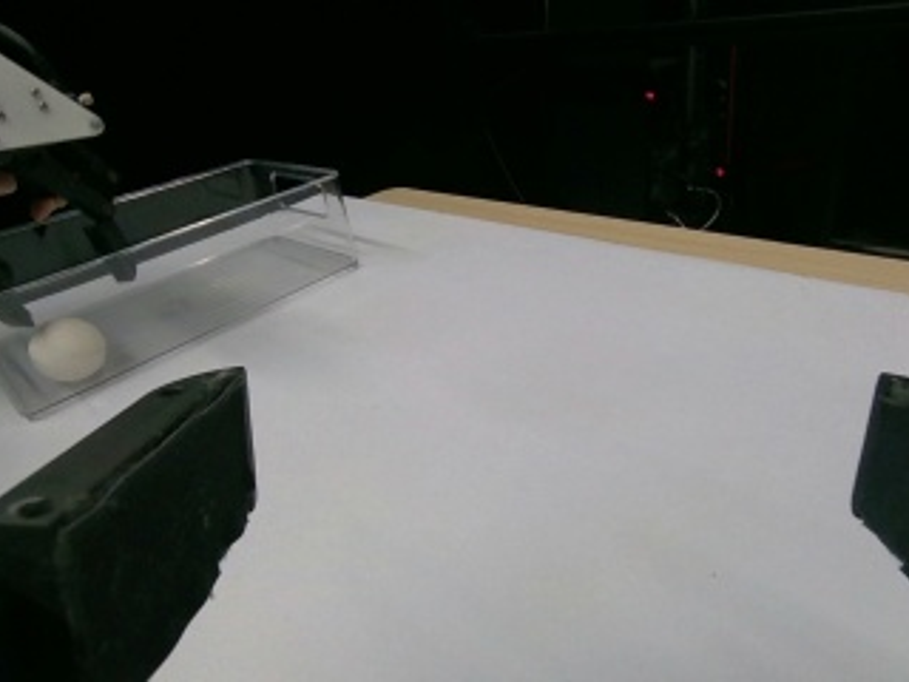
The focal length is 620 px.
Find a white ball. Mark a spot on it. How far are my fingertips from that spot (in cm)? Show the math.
Where the fingertips would meet: pixel (539, 376), depth ≈ 11.2 cm
White ball: pixel (66, 348), depth ≈ 37.8 cm
Ahead = object depth − fingertip depth = 37.8 − 11.2 = 26.6 cm
Right of the fingertips ≈ -27.0 cm
Down from the fingertips ≈ -0.2 cm
Total distance = √(ahead² + right² + down²) = √(26.6² + (-27.0)² + (-0.2)²) = 37.9 cm
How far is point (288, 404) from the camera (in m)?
0.350
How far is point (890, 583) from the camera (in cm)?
20.2
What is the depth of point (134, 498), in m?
0.064
